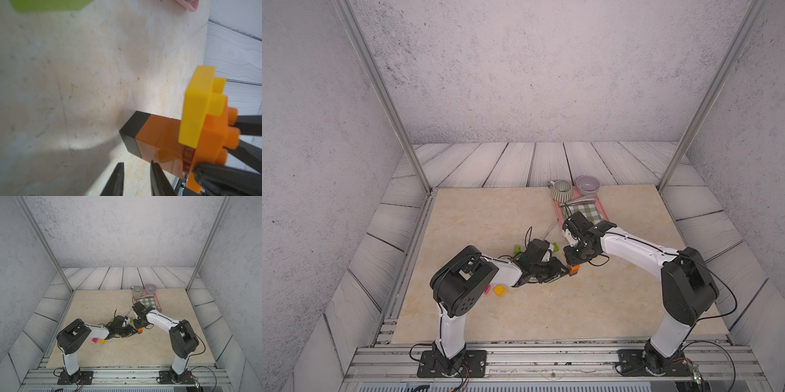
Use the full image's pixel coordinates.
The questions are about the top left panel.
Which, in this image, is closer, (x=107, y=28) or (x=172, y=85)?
(x=107, y=28)

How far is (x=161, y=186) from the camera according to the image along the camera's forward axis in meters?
0.062

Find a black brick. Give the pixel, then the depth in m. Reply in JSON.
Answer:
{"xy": [133, 130], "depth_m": 0.096}

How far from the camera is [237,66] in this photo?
16.54 inches

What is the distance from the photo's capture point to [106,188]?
0.203 feet

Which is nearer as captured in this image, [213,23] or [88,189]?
[88,189]

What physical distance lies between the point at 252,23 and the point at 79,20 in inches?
23.15

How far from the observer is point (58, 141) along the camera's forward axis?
6.2 cm

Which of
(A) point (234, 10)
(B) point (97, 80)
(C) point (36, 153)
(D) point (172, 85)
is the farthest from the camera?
(A) point (234, 10)

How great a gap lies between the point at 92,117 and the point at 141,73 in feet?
0.220

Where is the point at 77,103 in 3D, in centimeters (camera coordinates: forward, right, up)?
(6.8, -3.2, -0.3)

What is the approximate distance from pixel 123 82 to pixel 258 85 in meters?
0.573

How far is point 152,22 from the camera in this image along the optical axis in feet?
0.400

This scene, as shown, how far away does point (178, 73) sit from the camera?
21.6 centimetres

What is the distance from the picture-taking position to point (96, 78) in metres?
0.076

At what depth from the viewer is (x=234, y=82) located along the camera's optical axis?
433mm

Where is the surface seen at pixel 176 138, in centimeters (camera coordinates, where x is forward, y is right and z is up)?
(7.9, 3.5, -2.8)

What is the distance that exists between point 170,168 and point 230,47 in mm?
545
